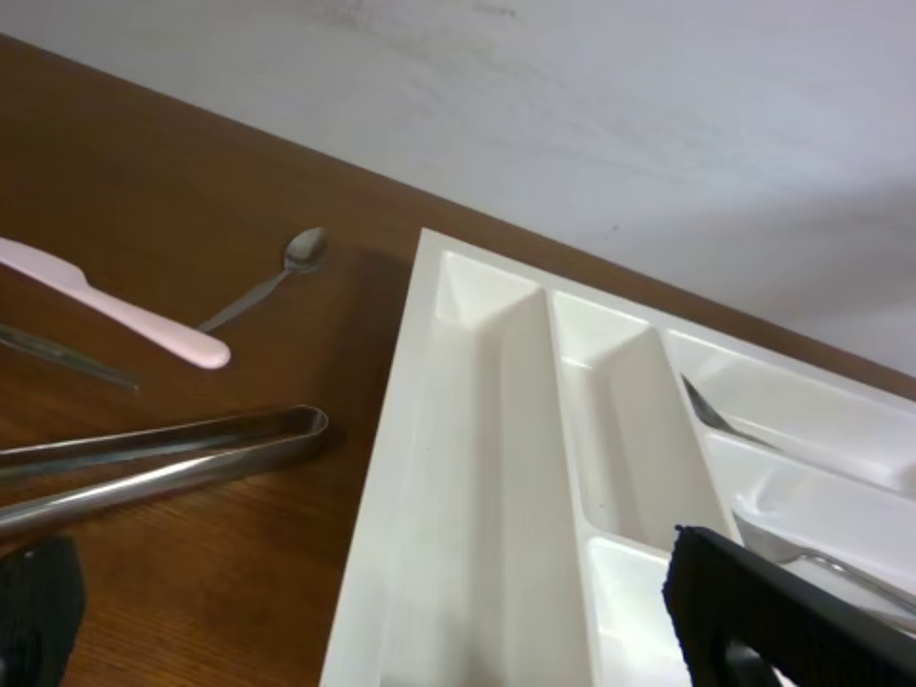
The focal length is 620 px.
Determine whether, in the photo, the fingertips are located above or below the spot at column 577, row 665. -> above
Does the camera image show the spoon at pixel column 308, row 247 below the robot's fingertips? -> no
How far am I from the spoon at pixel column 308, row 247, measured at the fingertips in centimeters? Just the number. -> 38.6
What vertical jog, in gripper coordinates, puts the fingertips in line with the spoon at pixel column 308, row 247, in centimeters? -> down: 6.6
